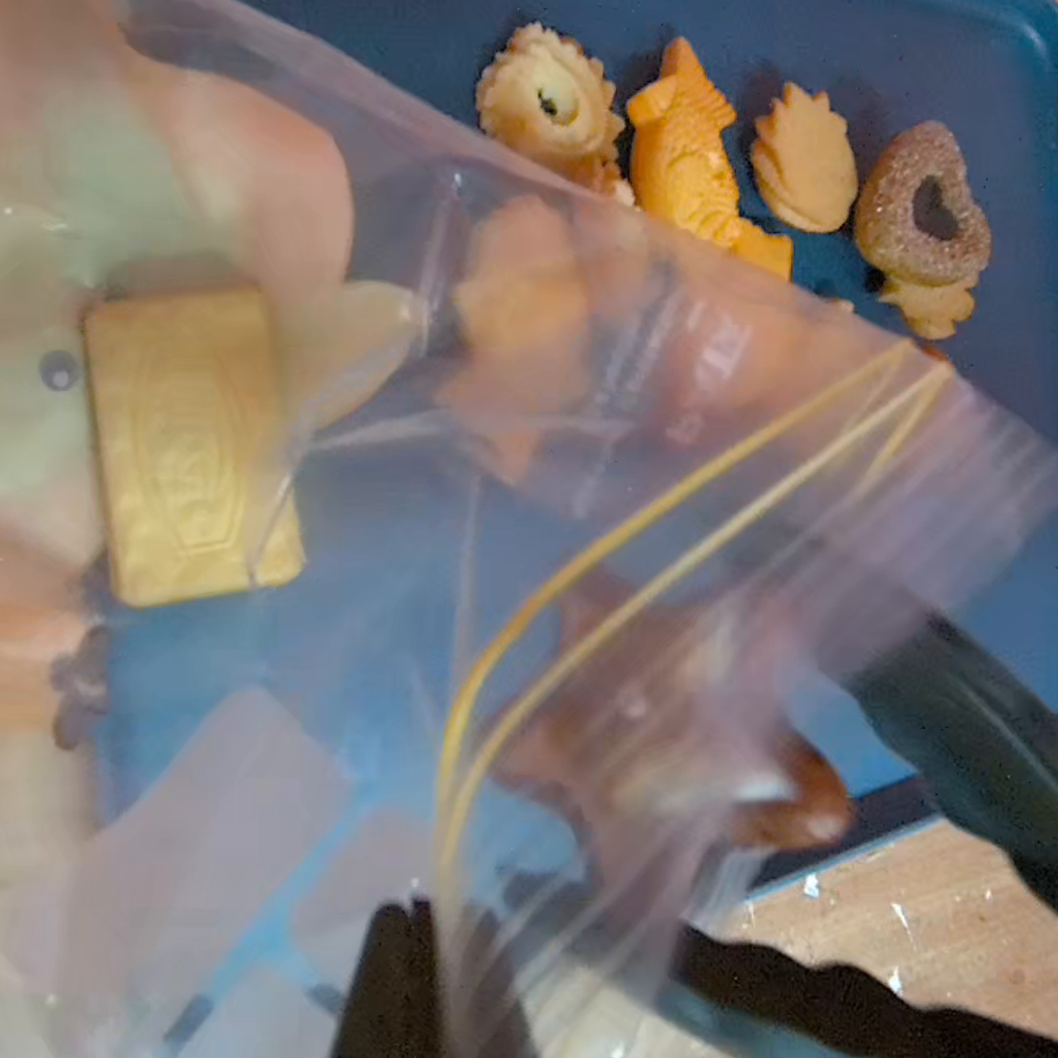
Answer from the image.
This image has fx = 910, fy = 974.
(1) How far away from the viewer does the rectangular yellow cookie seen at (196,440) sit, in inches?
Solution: Roughly 7.4 inches.
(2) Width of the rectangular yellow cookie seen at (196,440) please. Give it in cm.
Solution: 3.9 centimeters wide.
